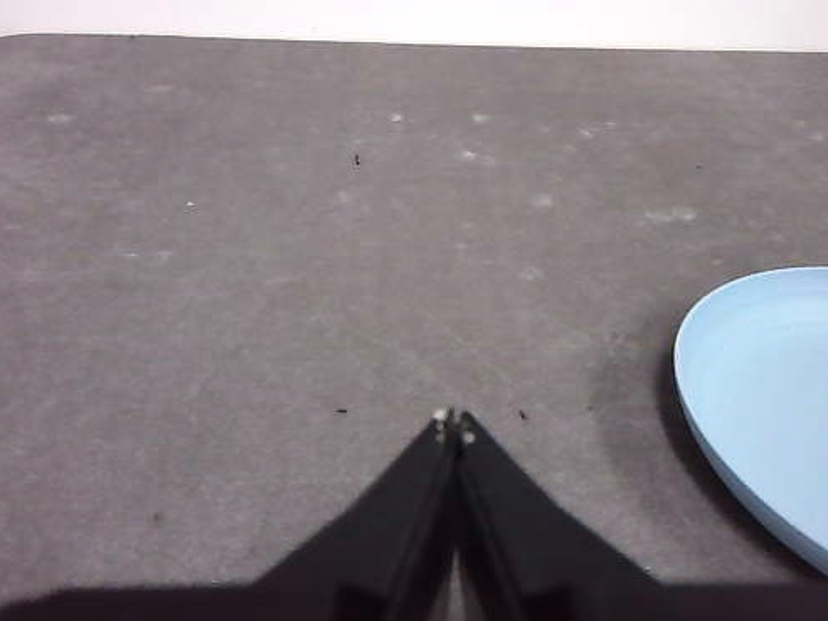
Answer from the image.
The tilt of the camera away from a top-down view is 55°.
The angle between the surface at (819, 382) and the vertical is 89°.
